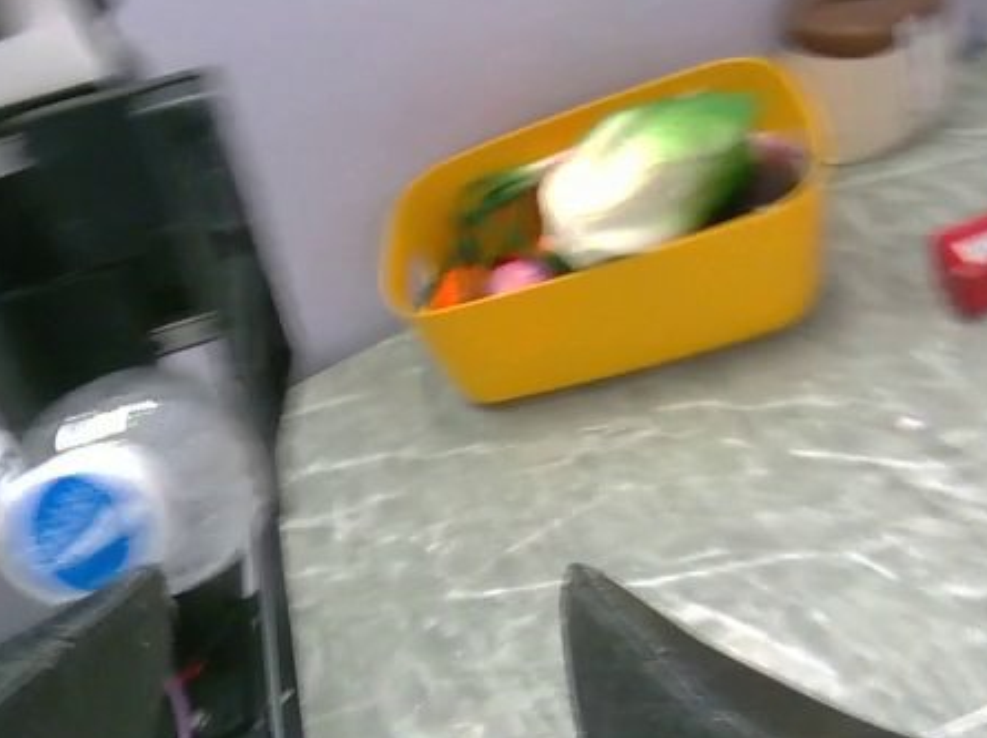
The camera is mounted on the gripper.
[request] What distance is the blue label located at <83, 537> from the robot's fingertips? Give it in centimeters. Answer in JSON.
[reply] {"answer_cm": 6.6}
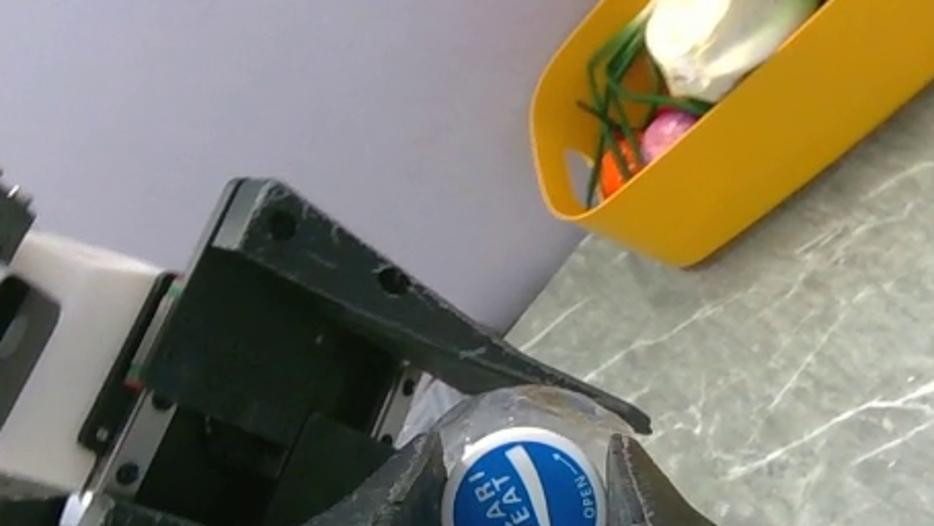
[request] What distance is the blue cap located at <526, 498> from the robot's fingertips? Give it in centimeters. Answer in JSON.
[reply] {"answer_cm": 1.1}
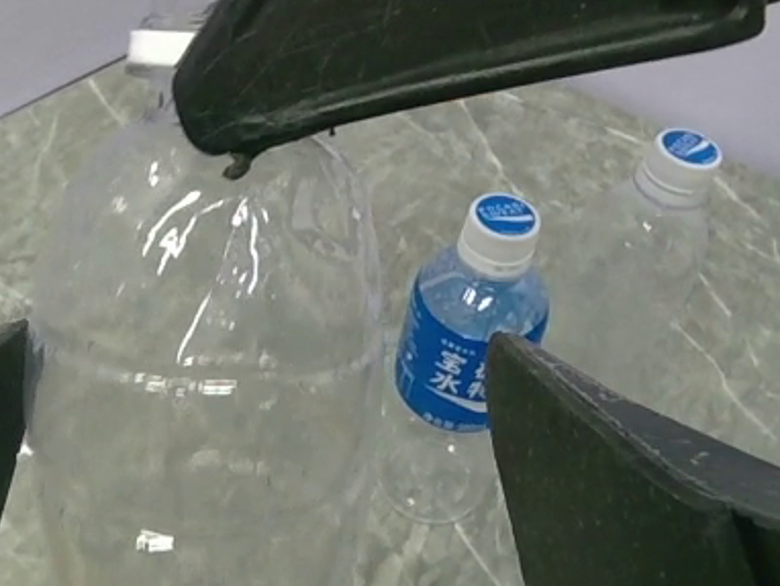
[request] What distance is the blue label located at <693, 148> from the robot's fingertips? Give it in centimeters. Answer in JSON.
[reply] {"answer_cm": 28.9}
